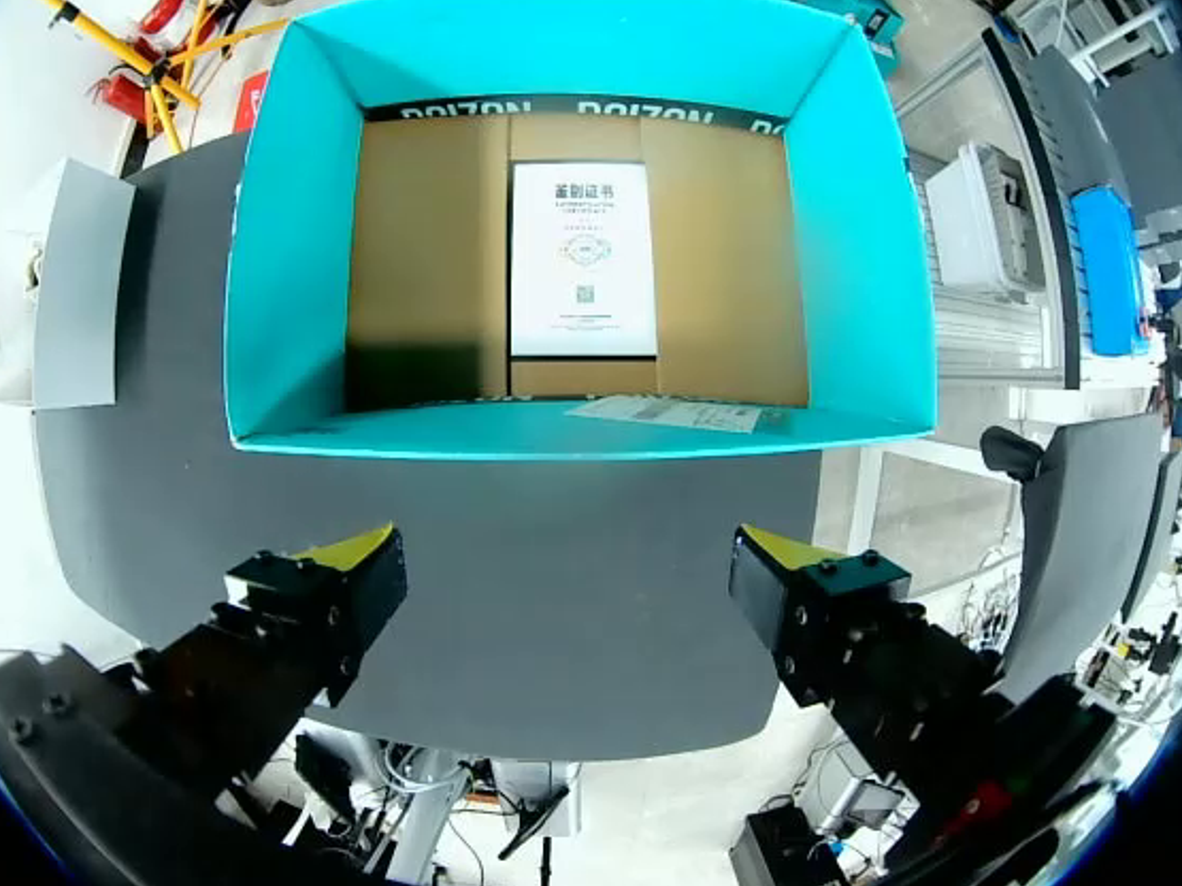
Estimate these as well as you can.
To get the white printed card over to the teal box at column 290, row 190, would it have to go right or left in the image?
Left.
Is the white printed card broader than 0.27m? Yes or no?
No.
